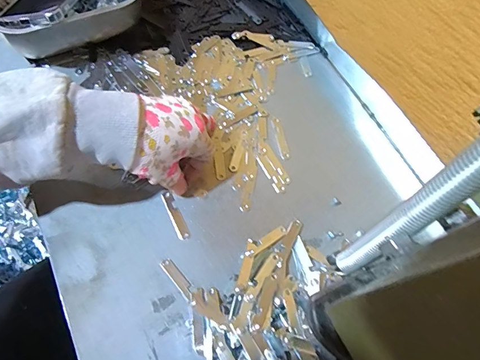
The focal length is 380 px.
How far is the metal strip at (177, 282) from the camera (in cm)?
34.9
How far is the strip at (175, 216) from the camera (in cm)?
37.7
